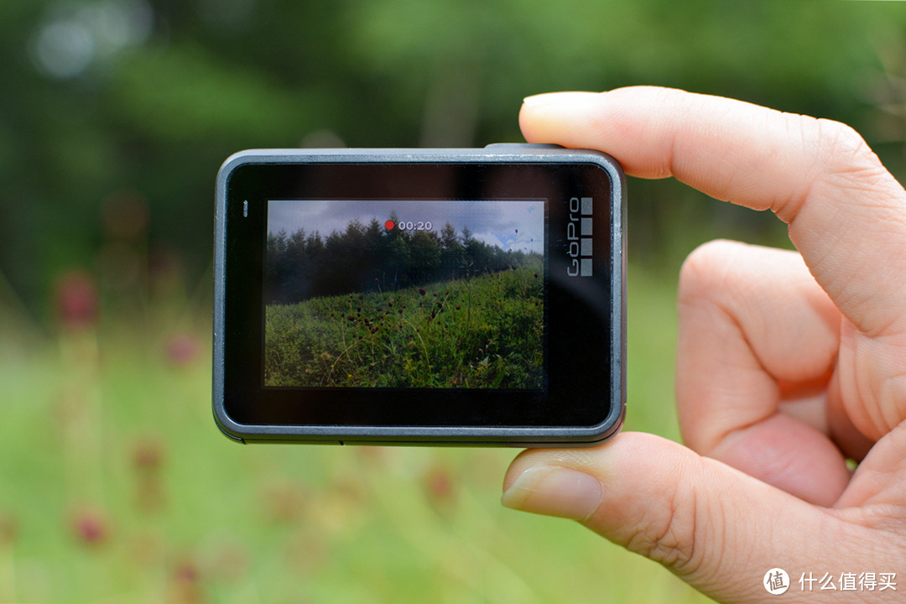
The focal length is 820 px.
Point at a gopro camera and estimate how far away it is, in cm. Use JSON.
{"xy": [420, 296], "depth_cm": 12.4}
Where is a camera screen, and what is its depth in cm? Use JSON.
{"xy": [404, 294], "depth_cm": 12.4}
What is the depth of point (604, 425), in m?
0.121
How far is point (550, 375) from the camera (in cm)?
12.2
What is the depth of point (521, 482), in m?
0.122
